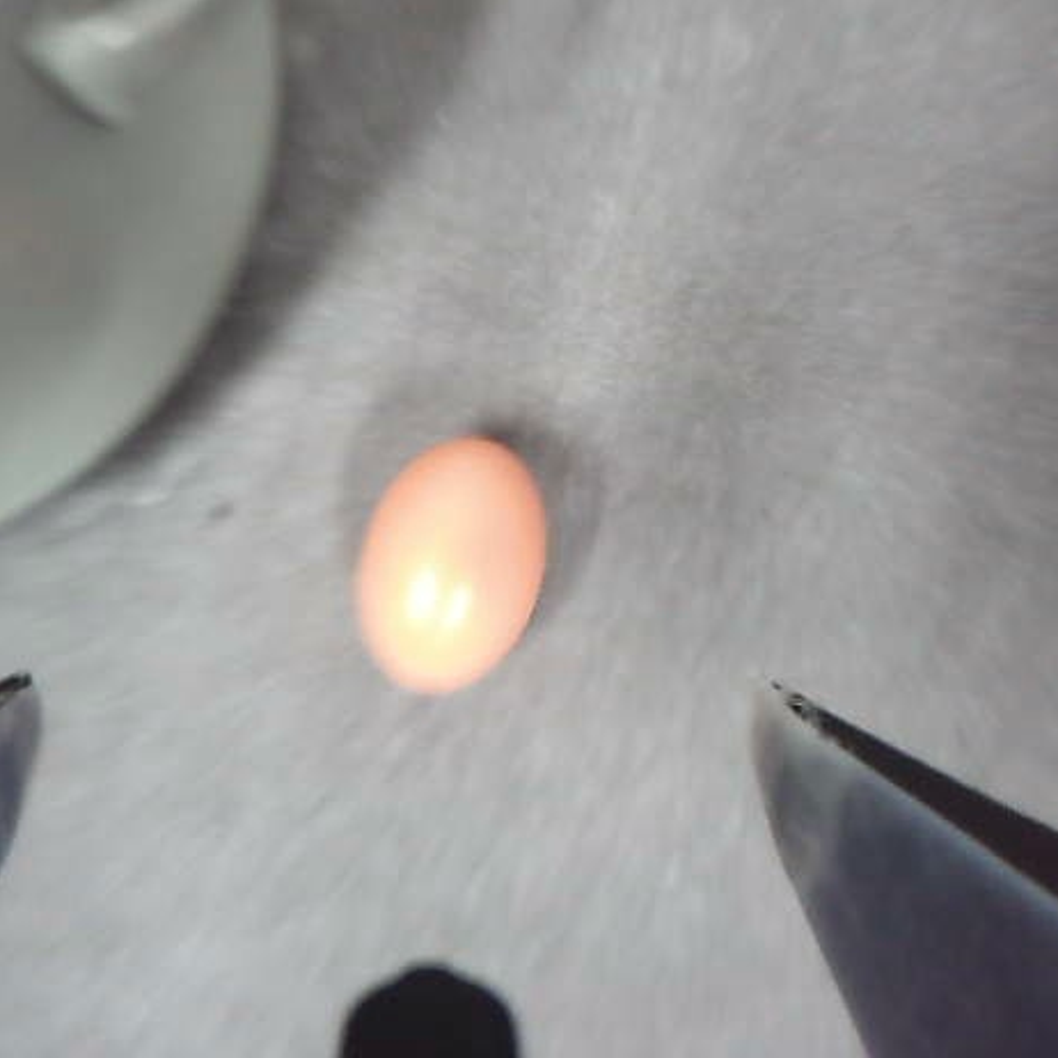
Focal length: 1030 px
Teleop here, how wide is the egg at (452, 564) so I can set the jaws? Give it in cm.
about 4.2 cm
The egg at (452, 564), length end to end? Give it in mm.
about 61 mm
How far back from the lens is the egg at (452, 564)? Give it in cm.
about 23.0 cm
